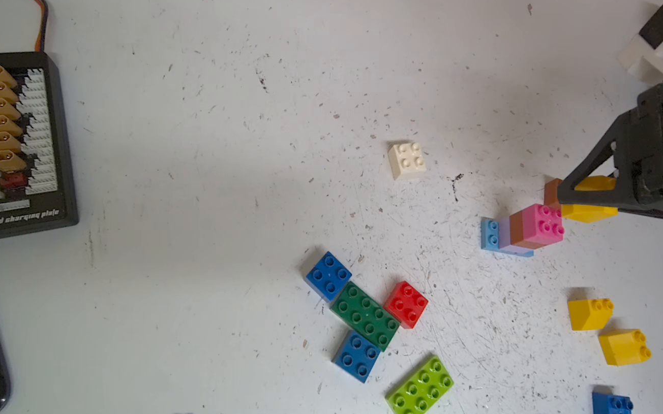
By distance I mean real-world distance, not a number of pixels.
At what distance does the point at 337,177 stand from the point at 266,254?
0.106m

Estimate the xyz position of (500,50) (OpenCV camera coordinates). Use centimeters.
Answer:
(23.3, -19.9, 46.8)

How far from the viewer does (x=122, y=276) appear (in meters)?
0.297

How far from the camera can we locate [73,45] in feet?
1.163

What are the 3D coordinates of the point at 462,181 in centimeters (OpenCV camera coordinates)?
(15.4, -2.6, 39.0)

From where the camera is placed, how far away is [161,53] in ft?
1.210

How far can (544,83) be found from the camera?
466 mm

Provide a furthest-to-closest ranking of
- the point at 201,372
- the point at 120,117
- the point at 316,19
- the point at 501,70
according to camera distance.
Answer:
the point at 501,70 → the point at 316,19 → the point at 120,117 → the point at 201,372

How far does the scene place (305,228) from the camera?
13.31 inches

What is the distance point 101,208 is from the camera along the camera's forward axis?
0.312 meters

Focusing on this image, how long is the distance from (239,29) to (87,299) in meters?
0.289

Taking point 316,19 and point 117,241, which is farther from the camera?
point 316,19

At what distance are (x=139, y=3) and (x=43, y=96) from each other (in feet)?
0.435

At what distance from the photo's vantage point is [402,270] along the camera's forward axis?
0.343 meters

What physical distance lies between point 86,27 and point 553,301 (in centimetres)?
55.2

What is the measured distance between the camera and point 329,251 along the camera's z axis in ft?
1.101

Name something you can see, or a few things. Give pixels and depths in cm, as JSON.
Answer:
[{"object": "pink brick", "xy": [542, 223], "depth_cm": 32.0}, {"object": "black charging board", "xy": [9, 144], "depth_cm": 29.3}]

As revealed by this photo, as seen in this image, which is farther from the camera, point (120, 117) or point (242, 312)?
point (120, 117)
